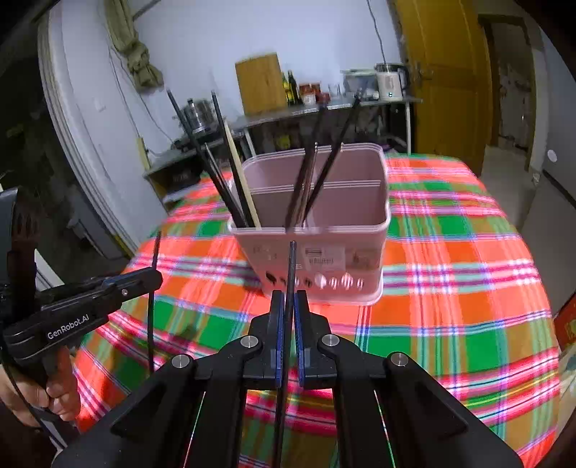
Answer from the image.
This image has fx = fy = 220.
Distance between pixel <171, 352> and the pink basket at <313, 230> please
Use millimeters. 238 mm.
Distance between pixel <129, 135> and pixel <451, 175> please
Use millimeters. 1637 mm.
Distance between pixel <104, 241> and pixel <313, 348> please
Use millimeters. 2210 mm.
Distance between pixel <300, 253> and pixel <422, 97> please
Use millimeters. 1550 mm.
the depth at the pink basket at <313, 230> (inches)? 7.0 in.
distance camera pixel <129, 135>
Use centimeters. 105.9 cm.
